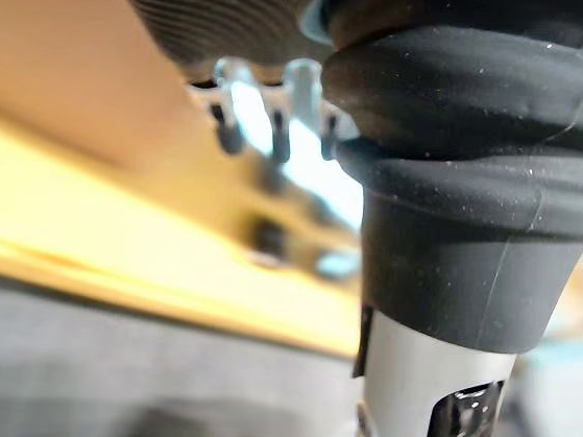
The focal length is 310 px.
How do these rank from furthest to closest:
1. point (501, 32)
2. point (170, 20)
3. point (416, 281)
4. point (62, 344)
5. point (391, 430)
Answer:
1. point (62, 344)
2. point (391, 430)
3. point (170, 20)
4. point (416, 281)
5. point (501, 32)

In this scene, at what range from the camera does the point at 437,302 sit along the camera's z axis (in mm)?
77

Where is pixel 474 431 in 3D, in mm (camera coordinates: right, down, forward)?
(77, 89, 132)

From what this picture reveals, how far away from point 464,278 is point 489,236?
0.037ft

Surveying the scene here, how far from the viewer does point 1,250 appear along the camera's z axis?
320 millimetres

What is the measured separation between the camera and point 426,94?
0.06 metres

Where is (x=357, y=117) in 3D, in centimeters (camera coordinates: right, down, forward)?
(1.5, -2.2, 7.1)

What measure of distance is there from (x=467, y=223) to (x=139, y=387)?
62.6cm

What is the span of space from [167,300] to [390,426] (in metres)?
0.37

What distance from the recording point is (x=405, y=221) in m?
0.07

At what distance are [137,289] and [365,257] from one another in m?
0.40

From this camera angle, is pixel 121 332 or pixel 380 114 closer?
pixel 380 114

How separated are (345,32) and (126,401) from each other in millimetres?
624

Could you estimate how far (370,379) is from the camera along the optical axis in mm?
131

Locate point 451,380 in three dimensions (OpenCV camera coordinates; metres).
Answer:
(0.041, 0.042, 0.081)

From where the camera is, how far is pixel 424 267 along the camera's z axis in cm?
7.8

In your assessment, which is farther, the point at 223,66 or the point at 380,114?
the point at 223,66

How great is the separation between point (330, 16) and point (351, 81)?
16mm

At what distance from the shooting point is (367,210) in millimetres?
79

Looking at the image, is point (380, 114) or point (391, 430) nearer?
point (380, 114)

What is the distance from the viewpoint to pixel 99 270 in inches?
15.16

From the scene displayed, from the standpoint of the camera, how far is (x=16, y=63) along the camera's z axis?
319 millimetres

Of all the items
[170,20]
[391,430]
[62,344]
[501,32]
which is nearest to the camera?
[501,32]
